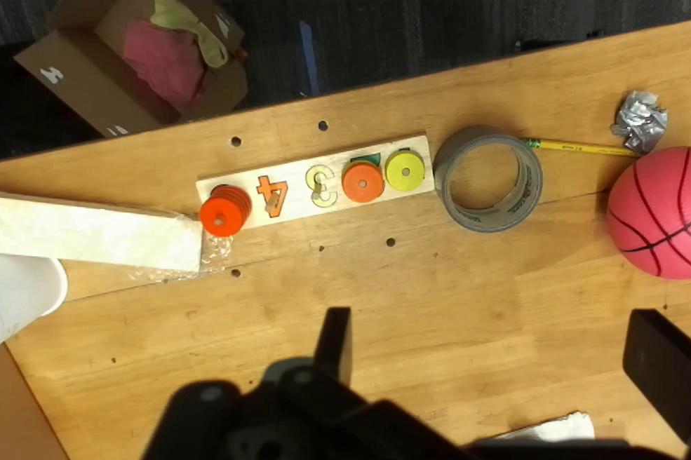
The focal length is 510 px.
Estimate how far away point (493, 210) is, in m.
0.499
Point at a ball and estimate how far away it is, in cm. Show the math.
Position in the image: (682, 198)
Edge pixels: (681, 147), (681, 278)
Span in the image = 278 − 147 = 131 px
Actual span ≈ 11.4 cm
Distance from the camera = focal length × actual span ÷ span in the image = 510 × 11.4 ÷ 131 = 44.4 cm
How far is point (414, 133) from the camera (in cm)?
47.4
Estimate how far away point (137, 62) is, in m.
1.098
